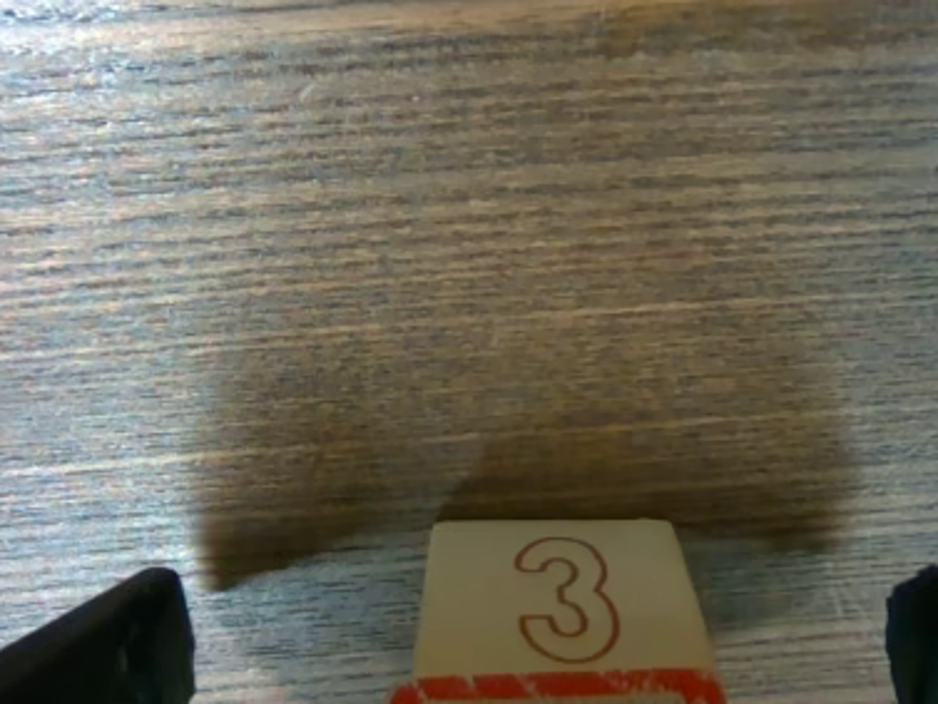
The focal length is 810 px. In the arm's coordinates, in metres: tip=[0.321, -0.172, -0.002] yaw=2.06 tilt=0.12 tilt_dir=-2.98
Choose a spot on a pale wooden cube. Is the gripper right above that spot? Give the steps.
Pale wooden cube: pixel (558, 620)
Going straight down, the gripper lands at: (543, 561)
Offset right in the picture ≈ 0.001 m
Offset up in the picture ≈ 0.008 m (measured parallel to the ground, though from here the point appears below the landing spot)
Picture right, in the arm's axes = (cos(yaw), sin(yaw)) = (cos(2.06), sin(2.06)) = (-0.470, 0.883)
Picture up, in the arm's axes = (-sin(yaw), cos(yaw)) = (-0.883, -0.470)
Move = offset right × picture right + offset up × picture up = 0.001 × (-0.470, 0.883) + 0.008 × (-0.883, -0.470) = (-0.008, -0.003) m
New position = tip + move = (0.321, -0.172) + (-0.008, -0.003) = (0.313, -0.175) m
Distance to move = √((-0.008)² + (-0.003)²) = 0.009 m
Lined up (within 0.02 m)? 0.009 < 0.02, so yes
